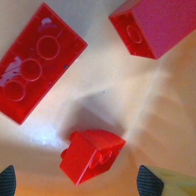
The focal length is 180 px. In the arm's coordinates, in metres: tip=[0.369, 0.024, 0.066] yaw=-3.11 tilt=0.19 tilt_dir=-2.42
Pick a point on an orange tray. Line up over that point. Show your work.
Orange tray: pixel (109, 94)
Going straight down, the gripper lands at: (69, 143)
Offset right in the image ≈ 0.034 m
Offset up in the image ≈ 0.029 m
Image right, in the arm's axes = (cos(yaw), sin(yaw)) = (cos(-3.11), sin(-3.11)) = (-1.000, -0.032)
Image up, in the arm's axes = (-sin(yaw), cos(yaw)) = (0.032, -1.000)
Move = offset right * image right + offset up * image up = 0.034 * (-1.000, -0.032) + 0.029 * (0.032, -1.000) = (-0.033, -0.030) m
New position = tip + move = (0.369, 0.024) + (-0.033, -0.030) = (0.336, -0.006) m
Length of the move = sqrt((-0.033)^2 + (-0.030)^2) = 0.045 m
Already lined up (within 0.02 m)? 0.045 >= 0.02, so no
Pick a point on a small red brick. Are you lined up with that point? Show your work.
Small red brick: pixel (91, 154)
Going straight down, the gripper lands at: (69, 143)
Offset right in the image ≈ 0.013 m
Offset up in the image ≈ -0.003 m
Image right, in the arm's axes = (cos(yaw), sin(yaw)) = (cos(-3.11), sin(-3.11)) = (-1.000, -0.032)
Image up, in the arm's axes = (-sin(yaw), cos(yaw)) = (0.032, -1.000)
Move = offset right * image right + offset up * image up = 0.013 * (-1.000, -0.032) + (-0.003) * (0.032, -1.000) = (-0.013, 0.003) m
New position = tip + move = (0.369, 0.024) + (-0.013, 0.003) = (0.356, 0.027) m
Length of the move = sqrt((-0.013)^2 + 0.003^2) = 0.013 m
Lined up (within 0.02 m)? 0.013 < 0.02, so yes
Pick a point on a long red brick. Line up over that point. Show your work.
Long red brick: pixel (31, 69)
Going straight down, the gripper lands at: (69, 143)
Offset right in the image ≈ -0.021 m
Offset up in the image ≈ 0.052 m
Image right, in the arm's axes = (cos(yaw), sin(yaw)) = (cos(-3.11), sin(-3.11)) = (-1.000, -0.032)
Image up, in the arm's axes = (-sin(yaw), cos(yaw)) = (0.032, -1.000)
Move = offset right * image right + offset up * image up = -0.021 * (-1.000, -0.032) + 0.052 * (0.032, -1.000) = (0.023, -0.051) m
New position = tip + move = (0.369, 0.024) + (0.023, -0.051) = (0.392, -0.027) m
Length of the move = sqrt(0.023^2 + (-0.051)^2) = 0.056 m
Already lined up (within 0.02 m)? 0.056 >= 0.02, so no
